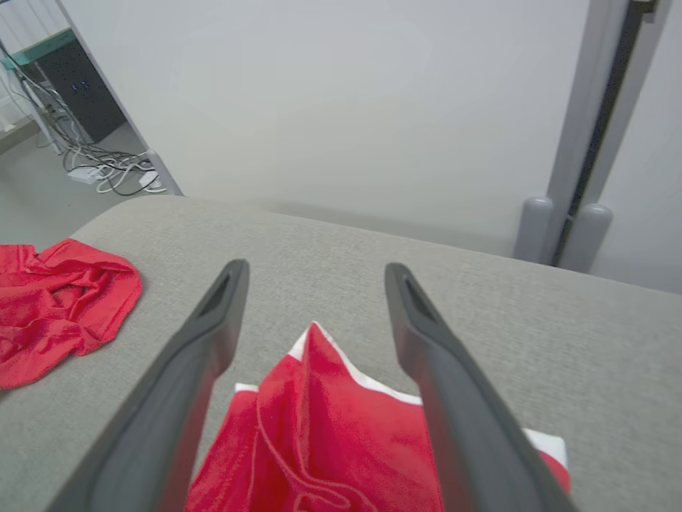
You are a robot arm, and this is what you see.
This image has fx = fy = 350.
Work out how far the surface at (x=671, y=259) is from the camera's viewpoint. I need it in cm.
48.8 cm
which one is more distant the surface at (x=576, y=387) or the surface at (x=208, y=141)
the surface at (x=208, y=141)
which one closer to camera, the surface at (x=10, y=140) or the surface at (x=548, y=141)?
the surface at (x=548, y=141)
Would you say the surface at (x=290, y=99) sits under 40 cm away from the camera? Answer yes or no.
no
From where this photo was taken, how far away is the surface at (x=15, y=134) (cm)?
199.8 cm
